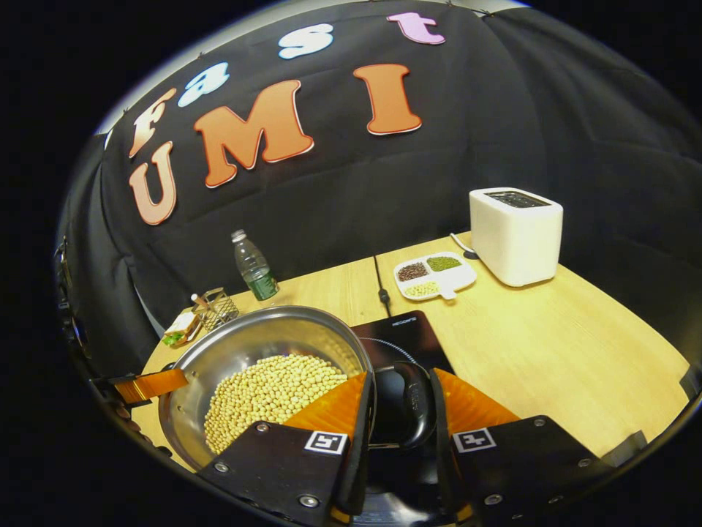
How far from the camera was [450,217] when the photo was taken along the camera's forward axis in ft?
2.35

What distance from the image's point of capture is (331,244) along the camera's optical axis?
74.8 centimetres

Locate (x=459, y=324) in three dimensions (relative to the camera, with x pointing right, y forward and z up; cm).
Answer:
(16.8, 32.9, -11.1)

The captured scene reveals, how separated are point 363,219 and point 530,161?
65.7 centimetres

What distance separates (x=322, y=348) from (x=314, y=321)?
3.5cm

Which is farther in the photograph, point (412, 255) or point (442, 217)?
point (442, 217)

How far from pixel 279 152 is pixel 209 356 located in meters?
0.62

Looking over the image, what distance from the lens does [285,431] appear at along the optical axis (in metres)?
0.07

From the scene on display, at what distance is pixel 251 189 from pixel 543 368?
0.83 m

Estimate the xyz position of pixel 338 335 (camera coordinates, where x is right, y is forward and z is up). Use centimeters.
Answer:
(-1.4, 21.8, -7.9)

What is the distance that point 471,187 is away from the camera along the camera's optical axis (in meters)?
0.67

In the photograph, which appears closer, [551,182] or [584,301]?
[584,301]

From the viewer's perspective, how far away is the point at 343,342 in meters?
0.21

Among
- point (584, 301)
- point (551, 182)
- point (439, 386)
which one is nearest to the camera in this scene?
point (439, 386)

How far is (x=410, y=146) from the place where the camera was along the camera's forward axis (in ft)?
2.00

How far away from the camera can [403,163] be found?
63.8 centimetres

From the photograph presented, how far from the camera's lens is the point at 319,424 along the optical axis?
3.10 inches

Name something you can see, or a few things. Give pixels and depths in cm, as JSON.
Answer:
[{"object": "white toaster", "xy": [515, 234], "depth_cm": 29.1}, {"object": "pot", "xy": [248, 340], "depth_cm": 27.9}, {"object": "black induction cooktop", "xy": [410, 329], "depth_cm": 29.6}]
